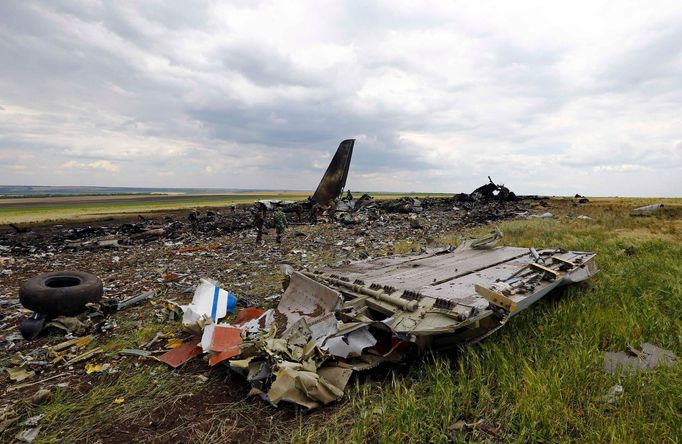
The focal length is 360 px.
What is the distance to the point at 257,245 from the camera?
10.3 metres

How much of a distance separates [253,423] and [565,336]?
303 centimetres

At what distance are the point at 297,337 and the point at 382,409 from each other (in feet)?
3.26

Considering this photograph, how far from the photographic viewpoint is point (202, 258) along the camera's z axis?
8.77m

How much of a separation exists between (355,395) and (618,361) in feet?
7.61

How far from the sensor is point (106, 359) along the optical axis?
3.69 metres

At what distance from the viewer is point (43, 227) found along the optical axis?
54.3ft

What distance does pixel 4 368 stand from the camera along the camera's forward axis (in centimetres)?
354

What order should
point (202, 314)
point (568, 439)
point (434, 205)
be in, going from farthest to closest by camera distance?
point (434, 205) → point (202, 314) → point (568, 439)

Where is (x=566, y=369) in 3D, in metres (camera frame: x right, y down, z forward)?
(1.80, 1.18, 2.90)

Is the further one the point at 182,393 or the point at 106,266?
the point at 106,266

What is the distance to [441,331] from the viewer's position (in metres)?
2.76

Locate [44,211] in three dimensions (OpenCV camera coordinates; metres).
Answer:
(-22.53, -0.80, 27.55)

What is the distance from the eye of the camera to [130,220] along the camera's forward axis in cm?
1964

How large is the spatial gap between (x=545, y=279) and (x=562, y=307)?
541mm

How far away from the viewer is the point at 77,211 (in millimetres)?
27797

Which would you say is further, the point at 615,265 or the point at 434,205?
the point at 434,205

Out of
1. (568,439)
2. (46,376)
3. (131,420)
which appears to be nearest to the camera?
(568,439)

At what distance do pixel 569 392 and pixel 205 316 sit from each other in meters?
3.40

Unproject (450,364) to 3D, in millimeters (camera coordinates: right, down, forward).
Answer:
(984, 1281, 3260)

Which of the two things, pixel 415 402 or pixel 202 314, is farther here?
pixel 202 314

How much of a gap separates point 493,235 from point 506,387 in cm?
398

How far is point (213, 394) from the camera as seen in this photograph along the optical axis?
3.00 meters
